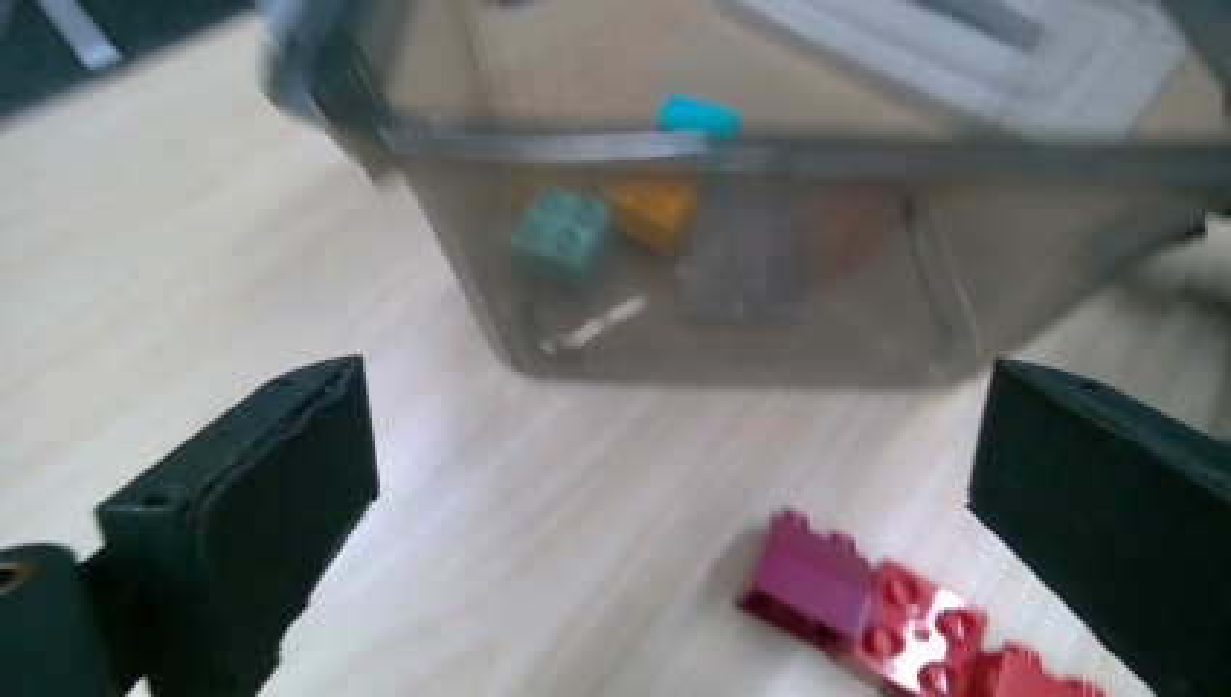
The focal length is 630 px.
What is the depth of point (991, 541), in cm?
21.3
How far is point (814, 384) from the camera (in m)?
0.241
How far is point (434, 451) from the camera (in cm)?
22.8
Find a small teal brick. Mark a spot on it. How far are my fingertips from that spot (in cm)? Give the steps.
Where the fingertips would meet: pixel (669, 390), depth: about 11.4 cm
Small teal brick: pixel (561, 233), depth: about 16.0 cm
Forward = object depth - fingertip depth = 16.0 - 11.4 = 4.6 cm
Right of the fingertips: about -2.3 cm
Down from the fingertips: about -3.6 cm
Total distance = sqrt(forward^2 + right^2 + down^2) = sqrt(4.6^2 + (-2.3)^2 + (-3.6)^2) = 6.3 cm
